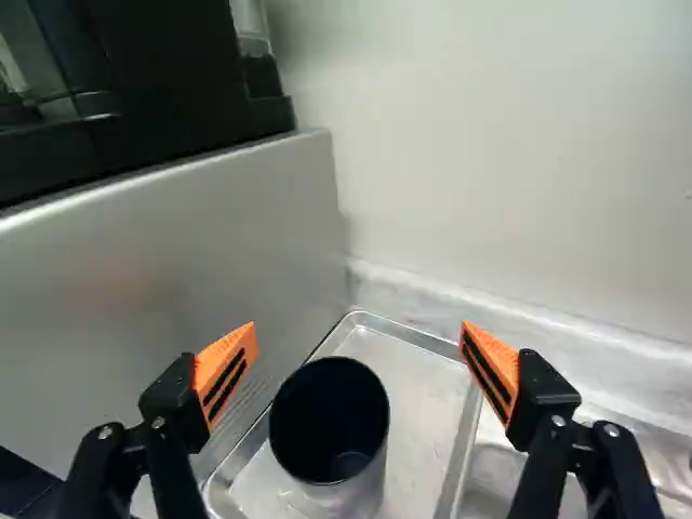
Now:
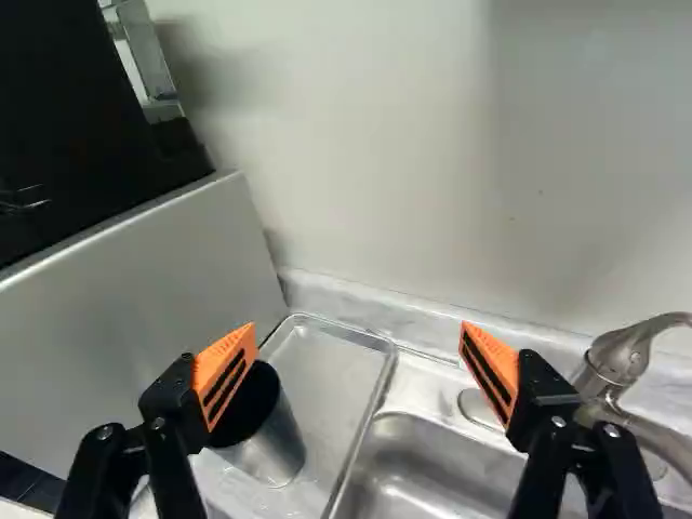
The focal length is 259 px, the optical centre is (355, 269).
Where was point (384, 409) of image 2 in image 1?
[481, 439]
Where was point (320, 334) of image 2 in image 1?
[387, 337]
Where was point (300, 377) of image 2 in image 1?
hidden
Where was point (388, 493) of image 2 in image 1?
out of view
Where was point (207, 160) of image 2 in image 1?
[291, 114]
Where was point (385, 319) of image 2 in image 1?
hidden
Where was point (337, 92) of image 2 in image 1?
[465, 27]
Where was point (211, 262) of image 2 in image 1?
[288, 234]
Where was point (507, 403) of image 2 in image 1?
on the gripper
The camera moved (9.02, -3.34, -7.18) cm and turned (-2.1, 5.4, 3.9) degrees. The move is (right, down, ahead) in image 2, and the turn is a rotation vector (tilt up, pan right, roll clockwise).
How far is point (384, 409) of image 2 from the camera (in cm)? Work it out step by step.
Match in image 1: (481, 439)
Lens distortion: small
Without the rotation = (481, 439) rotated by (2.1, -5.4, -3.9) degrees = (460, 412)
Disparity in x = 460 - 384 = 76 px
Pixels from centre = 460 - 355 = 105 px
Depth = (focal length · move right - pixels from centre · move ahead) / disparity = (259 · 9.02 - 105 · (-7.18)) / 76 = (2336.18 - (-753.9)) / 76 = 3090.08 / 76 = 40.7 cm
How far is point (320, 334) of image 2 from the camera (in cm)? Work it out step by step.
Match in image 1: (387, 337)
Lens distortion: small
Without the rotation = (387, 337) rotated by (2.1, -5.4, -3.9) degrees = (366, 325)
Disparity in x = 366 - 320 = 46 px
Pixels from centre = 366 - 355 = 11 px
Depth = (focal length · move right - pixels from centre · move ahead) / disparity = (259 · 9.02 - 11 · (-7.18)) / 46 = (2336.18 - (-78.98)) / 46 = 2415.16 / 46 = 52.5 cm
